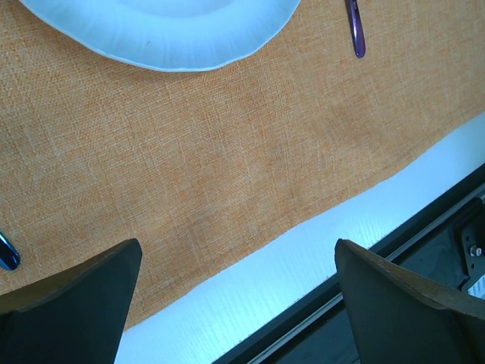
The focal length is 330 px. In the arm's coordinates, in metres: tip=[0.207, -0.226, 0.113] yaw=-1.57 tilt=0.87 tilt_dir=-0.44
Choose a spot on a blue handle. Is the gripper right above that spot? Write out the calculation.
Blue handle: at (2, 250)
Spot straight below the gripper: (177, 218)
Gap right in the image ≈ -0.105 m
Gap up in the image ≈ -0.013 m
Image right, in the arm's axes = (cos(yaw), sin(yaw)) = (cos(-1.57), sin(-1.57)) = (0.001, -1.000)
Image up, in the arm's axes = (-sin(yaw), cos(yaw)) = (1.000, 0.001)
Move = gap right · image right + gap up · image up = -0.105 · (0.001, -1.000) + (-0.013) · (1.000, 0.001) = (-0.013, 0.105) m
Goal = tip + move = (0.207, -0.226) + (-0.013, 0.105) = (0.194, -0.121) m
Length of the move = √((-0.013)² + 0.105²) = 0.106 m
Lined up (within 0.02 m)? 0.106 ≥ 0.02, so no
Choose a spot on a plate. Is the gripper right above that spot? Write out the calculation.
Plate: at (168, 35)
Spot straight below the gripper: (177, 218)
Gap right in the image ≈ -0.011 m
Gap up in the image ≈ 0.110 m
Image right, in the arm's axes = (cos(yaw), sin(yaw)) = (cos(-1.57), sin(-1.57)) = (0.001, -1.000)
Image up, in the arm's axes = (-sin(yaw), cos(yaw)) = (1.000, 0.001)
Move = gap right · image right + gap up · image up = -0.011 · (0.001, -1.000) + 0.110 · (1.000, 0.001) = (0.110, 0.011) m
Goal = tip + move = (0.207, -0.226) + (0.110, 0.011) = (0.317, -0.215) m
Length of the move = √(0.110² + 0.011²) = 0.111 m
Lined up (within 0.02 m)? 0.111 ≥ 0.02, so no
